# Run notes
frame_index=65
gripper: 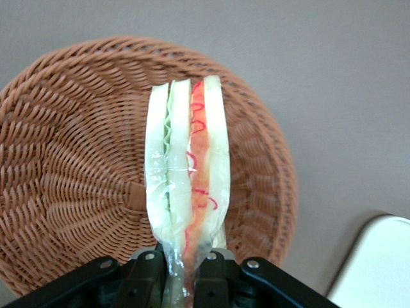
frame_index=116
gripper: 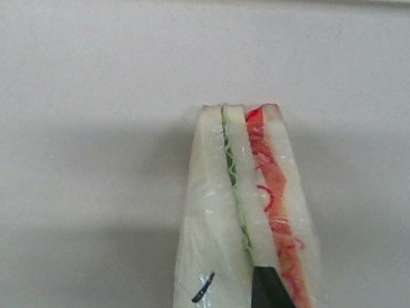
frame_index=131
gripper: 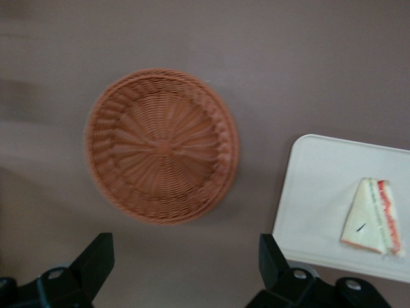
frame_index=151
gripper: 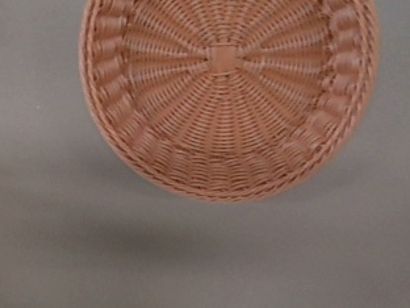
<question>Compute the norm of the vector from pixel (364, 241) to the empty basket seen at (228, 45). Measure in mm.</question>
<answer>approx. 280 mm</answer>
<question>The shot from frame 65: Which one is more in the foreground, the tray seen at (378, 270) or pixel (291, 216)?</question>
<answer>pixel (291, 216)</answer>
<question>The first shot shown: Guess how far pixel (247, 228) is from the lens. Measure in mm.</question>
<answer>approx. 267 mm</answer>
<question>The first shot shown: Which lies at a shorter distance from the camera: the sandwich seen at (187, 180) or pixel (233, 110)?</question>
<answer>the sandwich seen at (187, 180)</answer>
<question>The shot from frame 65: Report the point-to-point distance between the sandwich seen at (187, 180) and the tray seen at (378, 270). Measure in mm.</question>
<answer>approx. 307 mm</answer>
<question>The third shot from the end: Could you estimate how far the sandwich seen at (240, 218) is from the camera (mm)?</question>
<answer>approx. 205 mm</answer>
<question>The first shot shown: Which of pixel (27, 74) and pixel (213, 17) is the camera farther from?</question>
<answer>pixel (213, 17)</answer>
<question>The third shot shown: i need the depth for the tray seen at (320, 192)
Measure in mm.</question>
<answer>approx. 500 mm</answer>
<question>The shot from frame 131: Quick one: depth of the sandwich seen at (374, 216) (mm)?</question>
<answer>approx. 498 mm</answer>
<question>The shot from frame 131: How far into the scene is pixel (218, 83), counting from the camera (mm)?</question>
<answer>approx. 483 mm</answer>
